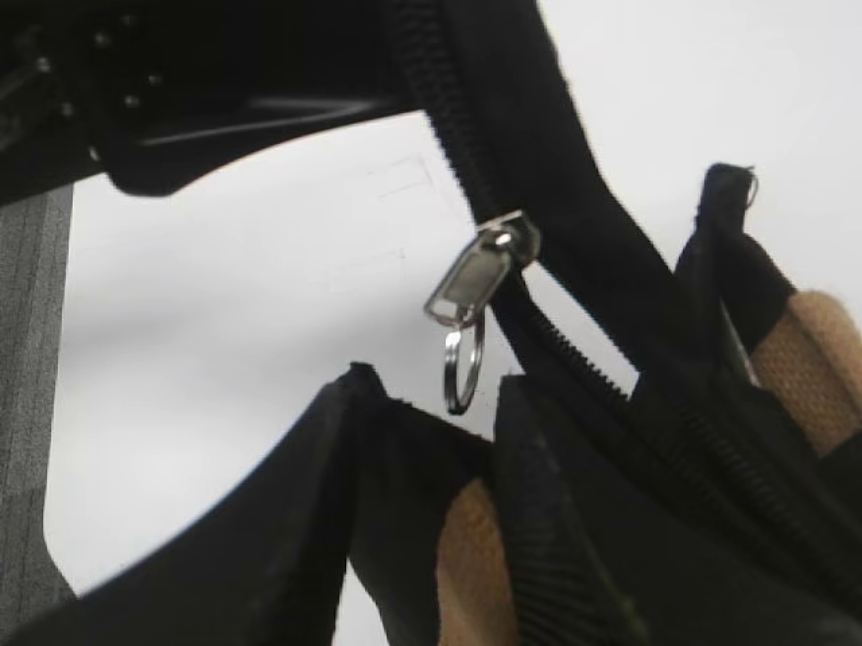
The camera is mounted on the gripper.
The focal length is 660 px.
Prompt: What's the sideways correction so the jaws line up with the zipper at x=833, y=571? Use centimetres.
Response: 5.8 centimetres to the right.

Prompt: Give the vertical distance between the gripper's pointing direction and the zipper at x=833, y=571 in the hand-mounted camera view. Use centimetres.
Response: 0.2 centimetres down.

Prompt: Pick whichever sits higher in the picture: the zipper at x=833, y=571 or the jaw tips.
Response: The jaw tips.

